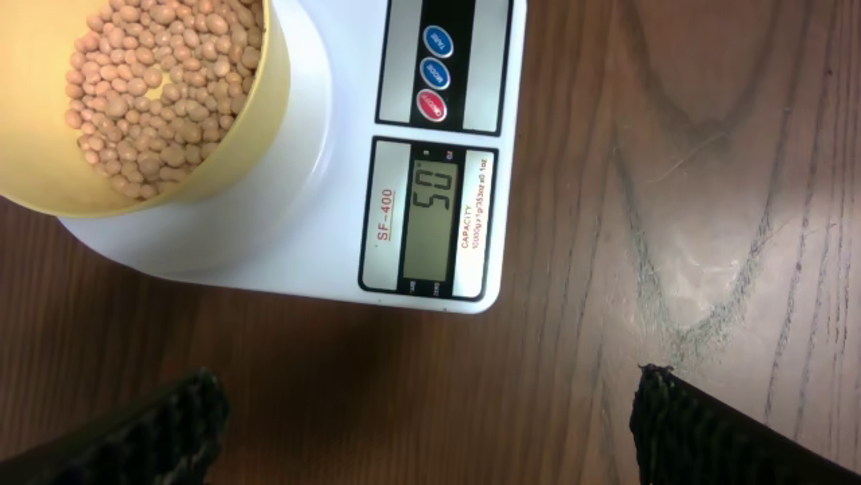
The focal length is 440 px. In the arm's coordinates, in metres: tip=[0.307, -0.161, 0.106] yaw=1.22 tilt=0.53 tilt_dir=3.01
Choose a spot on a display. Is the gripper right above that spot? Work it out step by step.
Display: pixel (435, 174)
Spot straight below the gripper: (461, 328)
Gap right in the image ≈ -0.012 m
Gap up in the image ≈ 0.069 m
Image right, in the arm's axes = (cos(yaw), sin(yaw)) = (cos(1.22), sin(1.22)) = (0.344, 0.939)
Image up, in the arm's axes = (-sin(yaw), cos(yaw)) = (-0.939, 0.344)
Move = gap right × image right + gap up × image up = -0.012 × (0.344, 0.939) + 0.069 × (-0.939, 0.344) = (-0.069, 0.012) m
New position = tip + move = (0.307, -0.161) + (-0.069, 0.012) = (0.238, -0.149) m
Distance to move = √((-0.069)² + 0.012²) = 0.070 m
Lined up (within 0.02 m)? 0.070 ≥ 0.02, so no
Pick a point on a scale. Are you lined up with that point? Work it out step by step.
Scale: pixel (359, 221)
Spot straight below the gripper: (461, 328)
Gap right in the image ≈ -0.044 m
Gap up in the image ≈ 0.048 m
Image right, in the arm's axes = (cos(yaw), sin(yaw)) = (cos(1.22), sin(1.22)) = (0.344, 0.939)
Image up, in the arm's axes = (-sin(yaw), cos(yaw)) = (-0.939, 0.344)
Move = gap right × image right + gap up × image up = -0.044 × (0.344, 0.939) + 0.048 × (-0.939, 0.344) = (-0.060, -0.025) m
New position = tip + move = (0.307, -0.161) + (-0.060, -0.025) = (0.247, -0.186) m
Distance to move = √((-0.060)² + (-0.025)²) = 0.065 m
Lined up (within 0.02 m)? 0.065 ≥ 0.02, so no
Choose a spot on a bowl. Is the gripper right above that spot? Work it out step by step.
Bowl: pixel (51, 182)
Spot straight below the gripper: (461, 328)
Gap right in the image ≈ -0.146 m
Gap up in the image ≈ 0.057 m
Image right, in the arm's axes = (cos(yaw), sin(yaw)) = (cos(1.22), sin(1.22)) = (0.344, 0.939)
Image up, in the arm's axes = (-sin(yaw), cos(yaw)) = (-0.939, 0.344)
Move = gap right × image right + gap up × image up = -0.146 × (0.344, 0.939) + 0.057 × (-0.939, 0.344) = (-0.104, -0.117) m
New position = tip + move = (0.307, -0.161) + (-0.104, -0.117) = (0.203, -0.278) m
Distance to move = √((-0.104)² + (-0.117)²) = 0.157 m
Lined up (within 0.02 m)? 0.157 ≥ 0.02, so no
